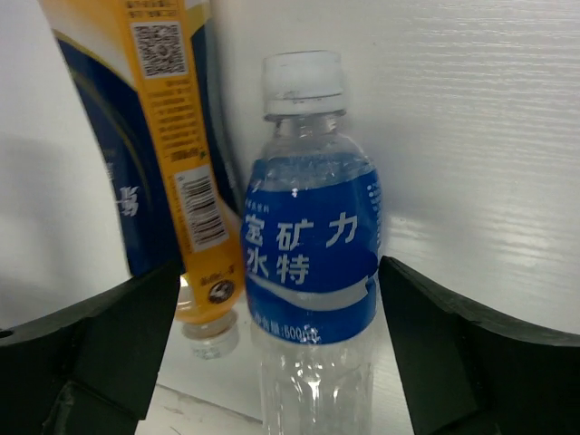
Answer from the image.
> Give the 3D distance separating the surface at <81, 205> and the orange bottle at pixel <159, 154>.
The distance is about 12.5 centimetres.
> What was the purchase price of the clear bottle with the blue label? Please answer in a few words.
Cannot be determined from the photo.
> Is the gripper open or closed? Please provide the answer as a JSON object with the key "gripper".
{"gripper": "open"}
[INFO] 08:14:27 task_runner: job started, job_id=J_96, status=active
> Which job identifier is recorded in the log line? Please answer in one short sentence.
The recorded job identifier is J_96.
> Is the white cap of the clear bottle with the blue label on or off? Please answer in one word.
On
